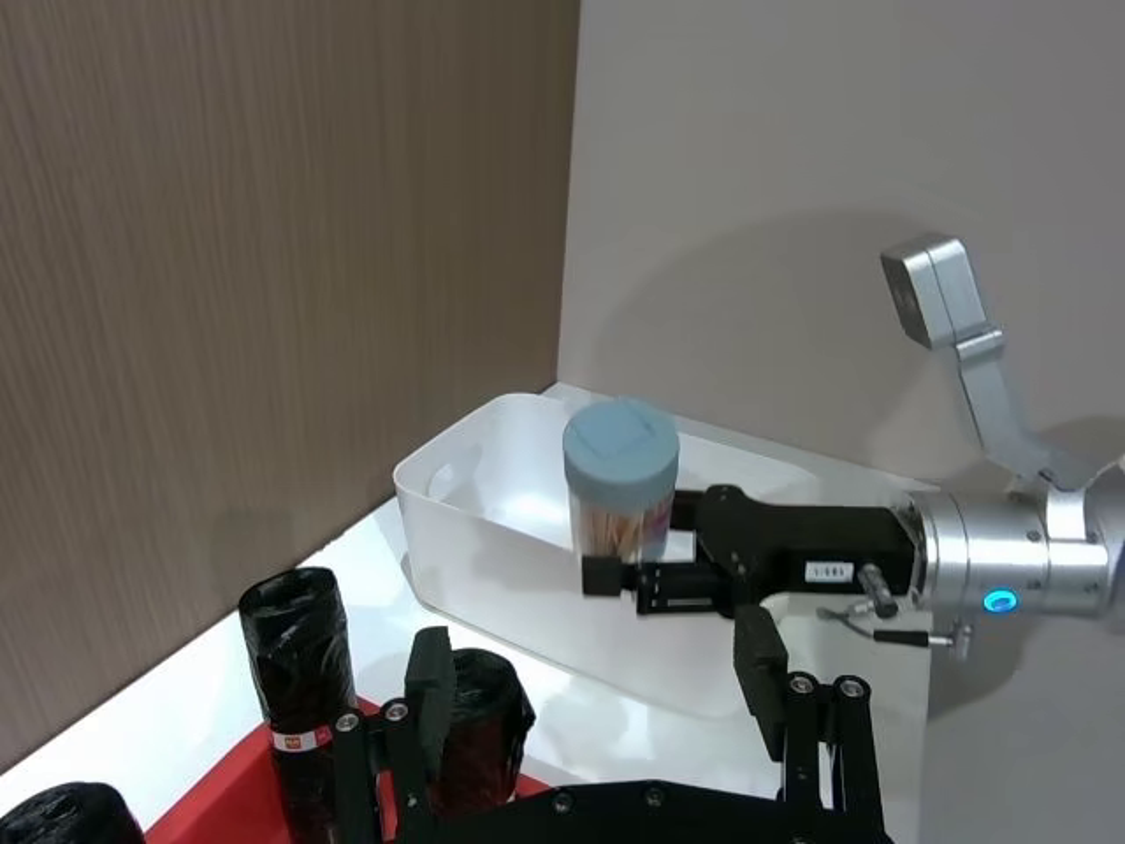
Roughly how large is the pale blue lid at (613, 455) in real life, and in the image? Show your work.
True span ~ 4.9 cm
Opposite edges: (565, 455), (677, 455)
Span in the image = 677 - 565 = 112 px
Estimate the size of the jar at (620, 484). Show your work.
True span ~ 7.3 cm
Opposite edges: (620, 398), (620, 556)
Span in the image = 556 - 398 = 158 px
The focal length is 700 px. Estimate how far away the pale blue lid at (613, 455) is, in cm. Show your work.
Distance from the camera = focal length * true span / span in the image = 700 * 4.9 / 112 = 30.6 cm
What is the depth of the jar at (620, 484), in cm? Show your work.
Distance from the camera = focal length * true span / span in the image = 700 * 7.3 / 158 = 32.3 cm
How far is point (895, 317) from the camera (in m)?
0.71
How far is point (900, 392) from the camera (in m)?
0.74
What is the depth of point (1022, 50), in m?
0.59
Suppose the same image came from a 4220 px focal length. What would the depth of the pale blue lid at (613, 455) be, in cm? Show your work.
Distance from the camera = focal length * true span / span in the image = 4220 * 4.9 / 112 = 184.6 cm
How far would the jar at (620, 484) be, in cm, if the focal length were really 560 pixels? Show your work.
Distance from the camera = focal length * true span / span in the image = 560 * 7.3 / 158 = 25.9 cm
